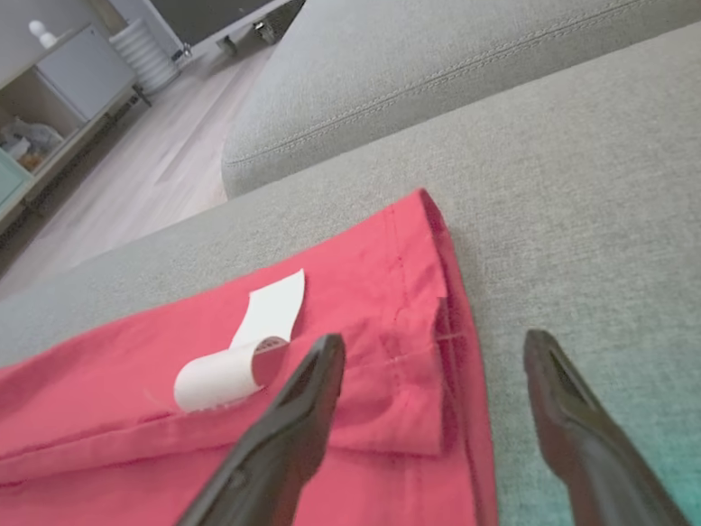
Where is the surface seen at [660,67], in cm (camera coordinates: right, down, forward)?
(14.2, -9.1, 19.2)

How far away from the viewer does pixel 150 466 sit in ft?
0.48

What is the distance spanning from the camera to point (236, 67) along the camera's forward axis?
8.180 feet

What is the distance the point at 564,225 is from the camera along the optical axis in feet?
0.47

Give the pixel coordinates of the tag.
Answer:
[237,347]

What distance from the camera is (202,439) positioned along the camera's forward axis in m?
0.13

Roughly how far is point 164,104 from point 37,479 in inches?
113.60

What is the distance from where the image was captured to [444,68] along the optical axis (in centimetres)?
39.9

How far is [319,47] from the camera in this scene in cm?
52.6

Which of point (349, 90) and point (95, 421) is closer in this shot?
point (95, 421)

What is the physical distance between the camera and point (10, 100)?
8.193 ft

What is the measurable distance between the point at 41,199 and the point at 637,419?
298.2cm

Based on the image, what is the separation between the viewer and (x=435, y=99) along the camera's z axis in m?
0.40

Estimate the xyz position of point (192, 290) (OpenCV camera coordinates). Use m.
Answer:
(-0.078, 0.015, 0.238)

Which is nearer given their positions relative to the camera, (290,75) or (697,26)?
(697,26)

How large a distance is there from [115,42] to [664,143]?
10.961ft

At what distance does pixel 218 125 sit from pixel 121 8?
174.8 cm

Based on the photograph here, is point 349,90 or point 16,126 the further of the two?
point 16,126
